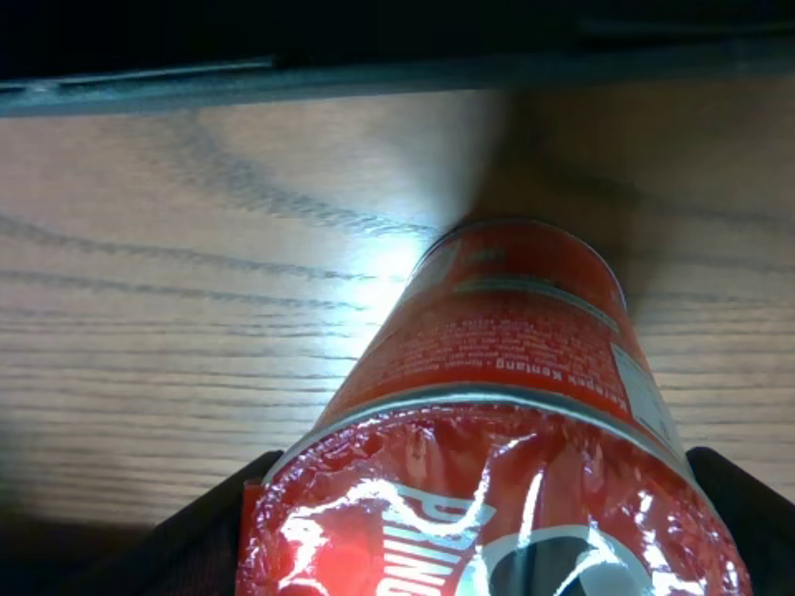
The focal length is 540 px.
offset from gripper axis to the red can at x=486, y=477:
Right: 0.1 cm, then up: 2.4 cm
